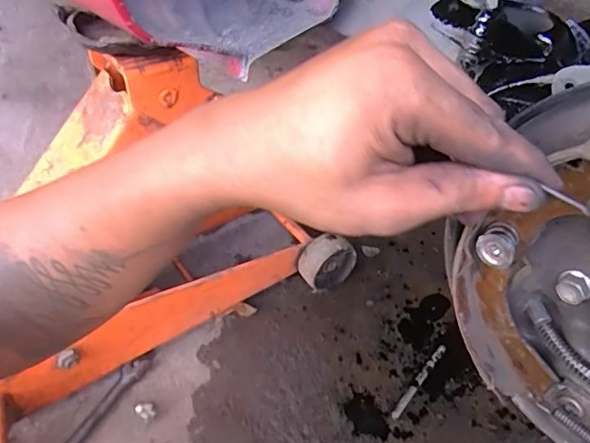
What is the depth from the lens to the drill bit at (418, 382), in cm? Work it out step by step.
Opposite edges: (444, 344), (391, 420)
Physical size across the view ≈ 13.5 cm
Size in pixels = √((444 - 391)² + (420 - 344)²) = 93 px
Focal length ≈ 510 px
Depth = focal length · physical size / size in pixels = 510 · 13.5 / 93 = 74.0 cm
